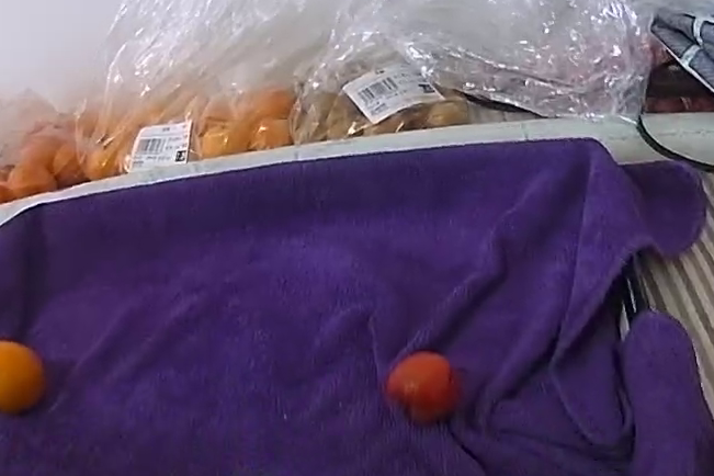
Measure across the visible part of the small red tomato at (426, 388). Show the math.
Physical size ≈ 2.4 cm
Edges: (400, 362), (451, 413)
Size in pixels = sqrt((451 - 400)^2 + (413 - 362)^2) = 72 px
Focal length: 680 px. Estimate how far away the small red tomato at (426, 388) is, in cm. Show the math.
Distance from the camera = focal length * physical size / size in pixels = 680 * 2.4 / 72 = 22.7 cm
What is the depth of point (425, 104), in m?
0.391
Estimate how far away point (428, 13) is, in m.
0.373
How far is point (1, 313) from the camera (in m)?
0.310
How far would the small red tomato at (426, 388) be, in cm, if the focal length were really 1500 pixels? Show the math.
Distance from the camera = focal length * physical size / size in pixels = 1500 * 2.4 / 72 = 50.0 cm
